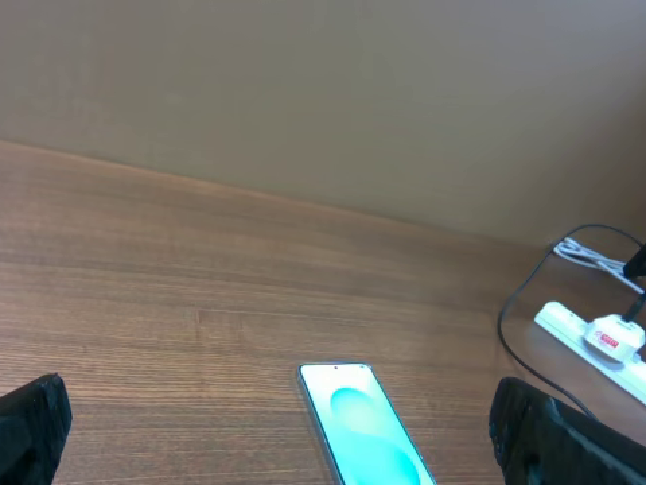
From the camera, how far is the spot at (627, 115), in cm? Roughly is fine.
77 centimeters
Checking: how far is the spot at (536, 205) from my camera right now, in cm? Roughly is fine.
83 centimeters
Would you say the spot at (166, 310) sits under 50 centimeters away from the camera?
yep
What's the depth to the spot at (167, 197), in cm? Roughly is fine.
53 centimeters
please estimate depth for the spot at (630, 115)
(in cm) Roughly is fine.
77 centimeters
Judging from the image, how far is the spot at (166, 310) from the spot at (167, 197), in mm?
214 millimeters
